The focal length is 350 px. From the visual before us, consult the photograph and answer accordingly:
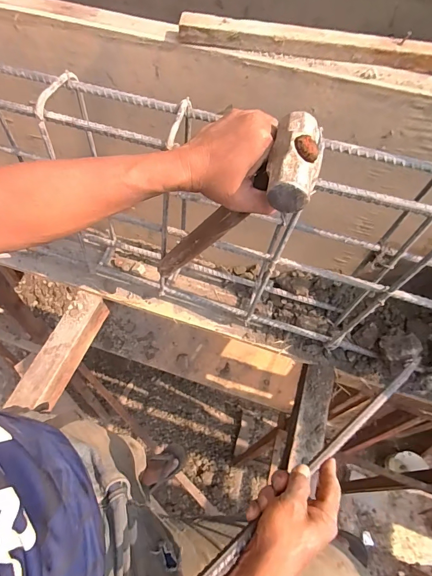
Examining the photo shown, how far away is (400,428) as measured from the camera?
2.225 metres

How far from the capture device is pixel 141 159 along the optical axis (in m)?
0.357

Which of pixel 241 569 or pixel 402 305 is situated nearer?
pixel 241 569

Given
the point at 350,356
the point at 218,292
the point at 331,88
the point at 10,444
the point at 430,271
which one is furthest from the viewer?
the point at 218,292

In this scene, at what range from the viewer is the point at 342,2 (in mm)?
825

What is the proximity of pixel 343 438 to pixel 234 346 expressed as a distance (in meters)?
1.328

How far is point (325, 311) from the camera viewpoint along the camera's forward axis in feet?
2.236

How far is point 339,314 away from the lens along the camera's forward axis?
66.9 cm

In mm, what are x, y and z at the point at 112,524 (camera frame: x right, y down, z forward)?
(-129, 290, 422)

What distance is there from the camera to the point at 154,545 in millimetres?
439

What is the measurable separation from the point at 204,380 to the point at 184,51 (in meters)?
1.467

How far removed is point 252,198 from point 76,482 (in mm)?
370

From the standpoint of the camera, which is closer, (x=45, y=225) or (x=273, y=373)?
(x=45, y=225)

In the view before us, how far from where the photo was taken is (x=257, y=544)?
34.6 centimetres

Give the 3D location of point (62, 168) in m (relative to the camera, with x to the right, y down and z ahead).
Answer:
(-0.153, -0.117, 0.340)

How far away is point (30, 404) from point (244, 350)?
127.1 cm

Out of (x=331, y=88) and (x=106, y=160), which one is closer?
(x=106, y=160)

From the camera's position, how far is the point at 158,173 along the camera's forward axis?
35.6 cm

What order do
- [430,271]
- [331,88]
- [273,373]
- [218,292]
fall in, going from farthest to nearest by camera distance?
[273,373] → [218,292] → [430,271] → [331,88]

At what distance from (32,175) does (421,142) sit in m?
0.457

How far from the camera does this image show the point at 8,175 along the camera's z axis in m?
0.319

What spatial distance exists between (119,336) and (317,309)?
1.345 meters

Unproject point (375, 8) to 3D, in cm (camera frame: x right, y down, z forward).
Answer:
(35.1, -62.2, 81.9)
